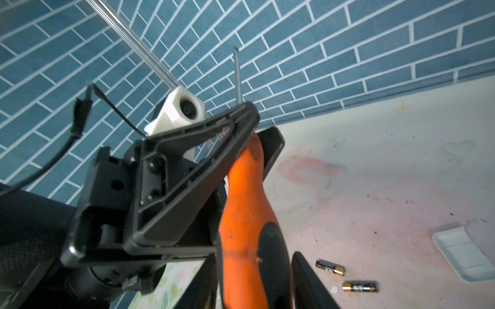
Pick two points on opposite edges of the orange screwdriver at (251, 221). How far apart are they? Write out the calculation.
Actual size ≈ 2.6 cm
Endpoints: (219, 223), (277, 220)
Apparent size = √((277 − 219)² + (223 − 220)²) = 58 px
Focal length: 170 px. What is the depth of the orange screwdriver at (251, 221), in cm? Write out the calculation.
Distance = focal length × actual size / apparent size = 170 × 2.6 / 58 = 7.6 cm
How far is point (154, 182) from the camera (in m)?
0.100
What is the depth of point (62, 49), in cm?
50.4
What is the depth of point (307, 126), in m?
0.530
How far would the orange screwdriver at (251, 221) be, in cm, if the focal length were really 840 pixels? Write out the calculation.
Distance = focal length × actual size / apparent size = 840 × 2.6 / 58 = 37.7 cm
